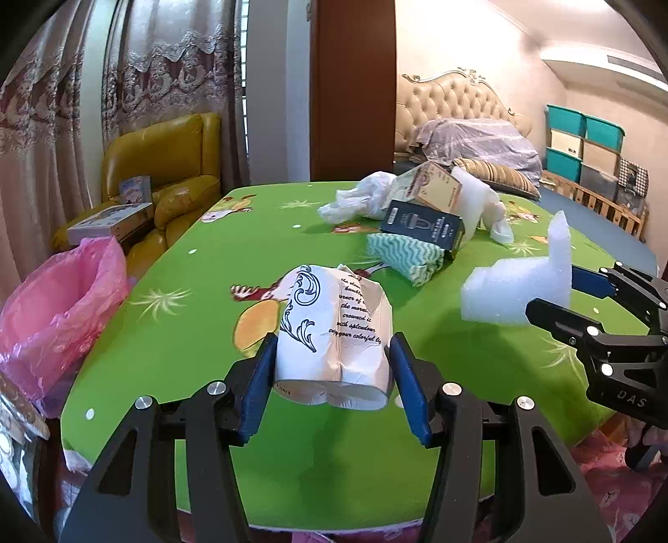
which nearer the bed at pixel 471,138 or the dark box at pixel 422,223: the dark box
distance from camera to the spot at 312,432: 12.2 centimeters
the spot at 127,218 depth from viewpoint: 77.8 centimeters
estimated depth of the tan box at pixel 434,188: 25.0 centimeters
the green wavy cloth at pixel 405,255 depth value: 22.5 centimeters
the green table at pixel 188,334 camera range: 17.9 centimeters
